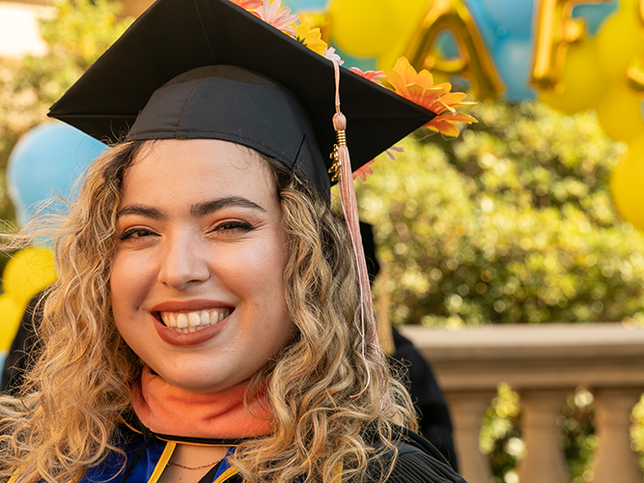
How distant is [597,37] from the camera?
292 centimetres

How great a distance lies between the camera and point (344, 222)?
1512 mm

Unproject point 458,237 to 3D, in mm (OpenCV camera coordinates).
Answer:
(893, -28, 5992)

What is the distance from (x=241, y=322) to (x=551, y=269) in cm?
483

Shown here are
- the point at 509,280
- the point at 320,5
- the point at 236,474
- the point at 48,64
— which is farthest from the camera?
the point at 48,64

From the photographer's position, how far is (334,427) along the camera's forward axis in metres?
1.39

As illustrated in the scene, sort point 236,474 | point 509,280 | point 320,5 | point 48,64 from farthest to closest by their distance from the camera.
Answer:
point 48,64 → point 509,280 → point 320,5 → point 236,474

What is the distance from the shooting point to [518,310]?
251 inches

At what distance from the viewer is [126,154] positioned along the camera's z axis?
143 cm

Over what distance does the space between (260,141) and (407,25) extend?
68.3 inches

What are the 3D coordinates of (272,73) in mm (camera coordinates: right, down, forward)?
(-76, -259, 1422)

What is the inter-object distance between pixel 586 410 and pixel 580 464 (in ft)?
1.53

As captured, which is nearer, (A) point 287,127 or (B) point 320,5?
(A) point 287,127

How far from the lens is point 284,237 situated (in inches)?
54.5

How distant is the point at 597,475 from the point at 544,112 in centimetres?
423

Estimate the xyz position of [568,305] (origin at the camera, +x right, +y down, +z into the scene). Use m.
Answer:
(1.69, 0.44, 6.27)

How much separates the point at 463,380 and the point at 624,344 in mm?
544

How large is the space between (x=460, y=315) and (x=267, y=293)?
5018 mm

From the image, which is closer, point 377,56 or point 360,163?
point 360,163

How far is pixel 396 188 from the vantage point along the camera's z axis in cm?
588

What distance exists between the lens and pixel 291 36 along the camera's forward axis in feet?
4.86

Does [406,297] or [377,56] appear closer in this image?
[377,56]

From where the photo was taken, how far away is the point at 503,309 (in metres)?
6.25
